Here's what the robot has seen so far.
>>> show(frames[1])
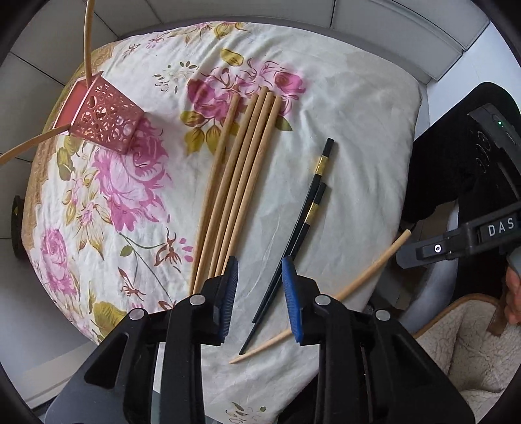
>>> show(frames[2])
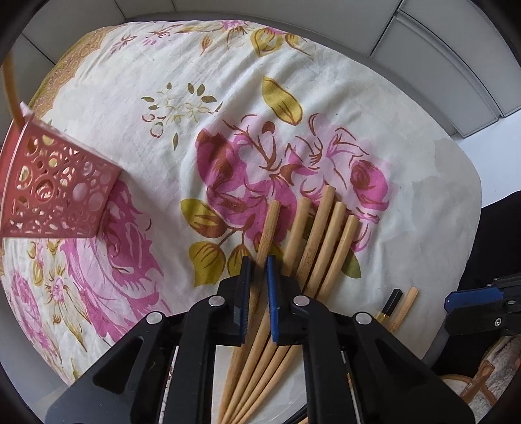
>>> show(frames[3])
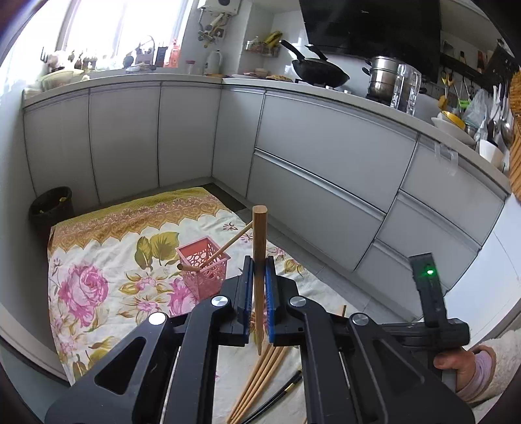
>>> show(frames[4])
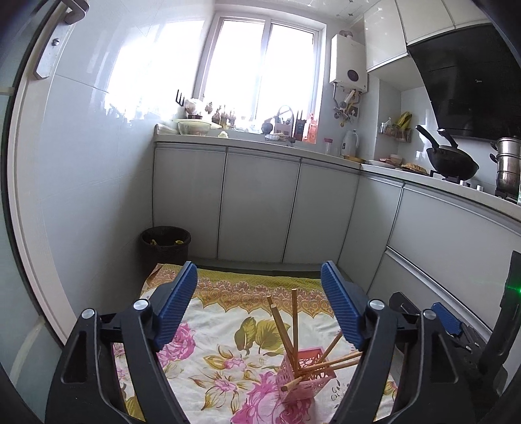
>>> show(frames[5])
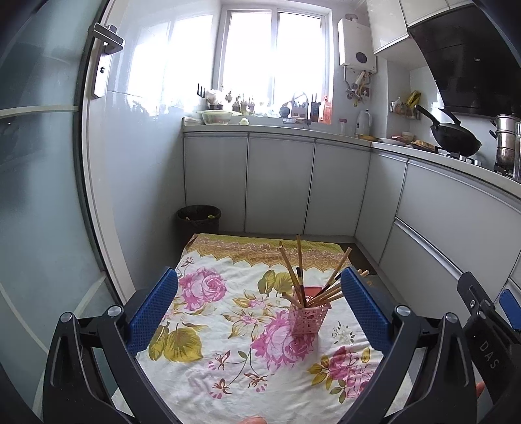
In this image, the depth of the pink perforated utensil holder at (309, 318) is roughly 15.4in.
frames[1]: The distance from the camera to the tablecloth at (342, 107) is 7.3in.
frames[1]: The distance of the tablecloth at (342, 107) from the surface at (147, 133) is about 9.3in.
